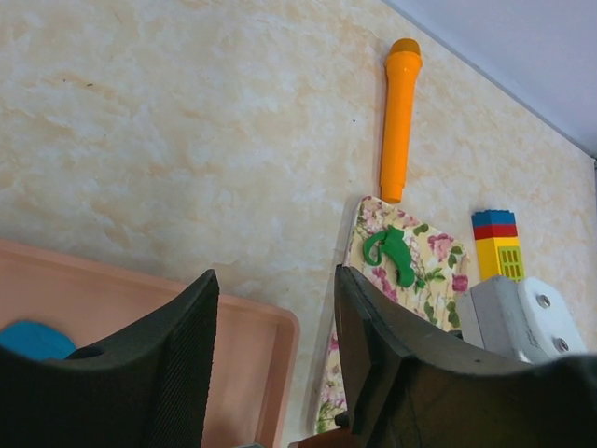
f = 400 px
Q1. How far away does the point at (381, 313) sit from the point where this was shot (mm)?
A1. 104 mm

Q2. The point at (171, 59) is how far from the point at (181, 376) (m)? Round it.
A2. 0.40 m

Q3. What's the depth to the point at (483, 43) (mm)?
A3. 691 mm

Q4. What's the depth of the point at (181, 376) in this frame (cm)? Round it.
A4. 8 cm

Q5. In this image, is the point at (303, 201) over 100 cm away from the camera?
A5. no

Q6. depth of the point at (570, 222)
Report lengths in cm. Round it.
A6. 80 cm

